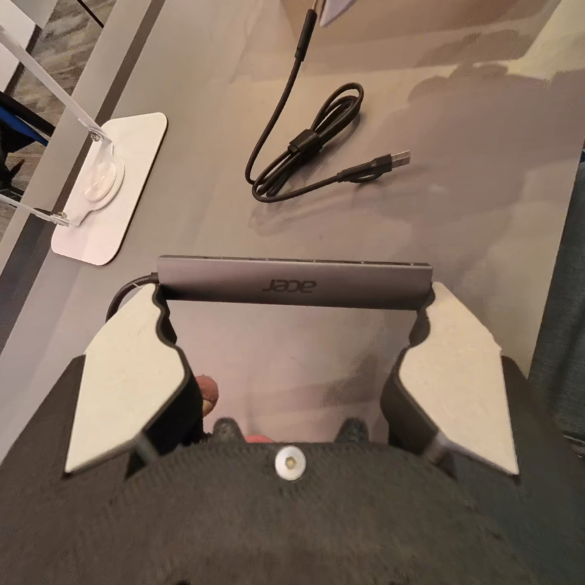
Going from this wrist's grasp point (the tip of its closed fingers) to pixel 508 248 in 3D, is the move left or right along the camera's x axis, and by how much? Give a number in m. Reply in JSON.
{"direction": "right", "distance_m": 0.138}

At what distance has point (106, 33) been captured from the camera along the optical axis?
0.49 meters

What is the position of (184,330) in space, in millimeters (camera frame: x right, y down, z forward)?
(-107, 38, 243)

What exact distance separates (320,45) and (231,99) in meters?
0.11

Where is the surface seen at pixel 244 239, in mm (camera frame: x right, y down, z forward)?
(-47, -52, 240)

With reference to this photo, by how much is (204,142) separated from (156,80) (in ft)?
0.62

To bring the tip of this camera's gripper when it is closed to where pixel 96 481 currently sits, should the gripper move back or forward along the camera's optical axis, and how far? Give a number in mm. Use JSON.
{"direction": "back", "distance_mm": 93}

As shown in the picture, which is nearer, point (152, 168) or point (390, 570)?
point (390, 570)

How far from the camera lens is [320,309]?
196mm

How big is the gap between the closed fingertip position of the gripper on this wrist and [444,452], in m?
0.10

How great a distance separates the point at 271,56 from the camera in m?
0.29

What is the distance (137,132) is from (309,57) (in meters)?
0.26

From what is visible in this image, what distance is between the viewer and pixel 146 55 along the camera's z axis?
403 mm

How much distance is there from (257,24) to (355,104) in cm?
22.7

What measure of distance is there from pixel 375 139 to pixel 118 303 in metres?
0.23

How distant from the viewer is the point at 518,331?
146mm

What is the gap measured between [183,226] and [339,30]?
0.859 ft

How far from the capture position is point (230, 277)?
0.365ft

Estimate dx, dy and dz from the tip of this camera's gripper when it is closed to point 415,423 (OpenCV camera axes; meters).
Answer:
(0.031, 0.044, -0.081)

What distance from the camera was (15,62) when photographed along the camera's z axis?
2934mm

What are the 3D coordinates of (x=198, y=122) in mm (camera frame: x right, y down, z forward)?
(-118, -214, 309)

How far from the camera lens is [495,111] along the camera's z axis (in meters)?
0.18

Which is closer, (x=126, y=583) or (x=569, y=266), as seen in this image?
(x=126, y=583)

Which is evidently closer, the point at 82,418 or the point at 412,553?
the point at 412,553

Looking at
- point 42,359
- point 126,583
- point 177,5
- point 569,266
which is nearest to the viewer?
point 126,583

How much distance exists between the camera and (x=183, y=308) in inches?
9.83

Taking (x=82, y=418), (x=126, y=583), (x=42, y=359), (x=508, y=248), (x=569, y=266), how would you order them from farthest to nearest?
(x=42, y=359) → (x=569, y=266) → (x=508, y=248) → (x=82, y=418) → (x=126, y=583)
